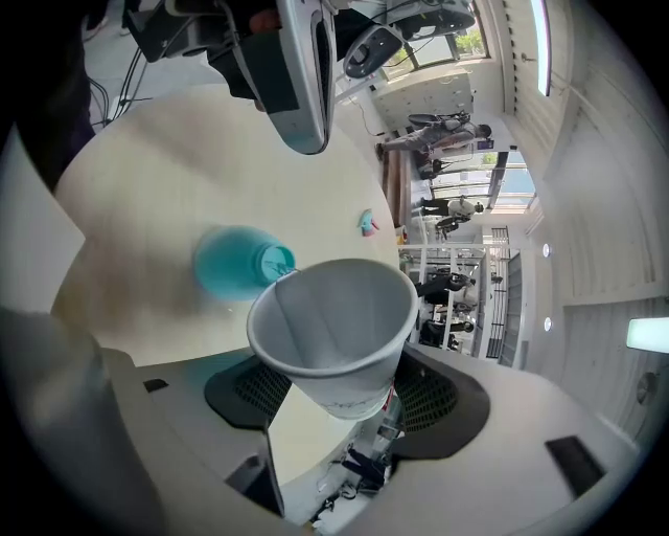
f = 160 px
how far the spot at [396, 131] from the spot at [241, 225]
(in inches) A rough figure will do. I'd say 174 inches.
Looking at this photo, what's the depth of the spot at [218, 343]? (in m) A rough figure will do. Around 0.17 metres.
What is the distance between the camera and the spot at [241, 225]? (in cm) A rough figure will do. Estimated at 19 centimetres.
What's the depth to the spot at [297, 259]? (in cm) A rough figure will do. It's 27 centimetres away.
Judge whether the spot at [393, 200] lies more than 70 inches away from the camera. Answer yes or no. yes
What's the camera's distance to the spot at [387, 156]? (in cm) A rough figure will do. I'd say 245 centimetres.
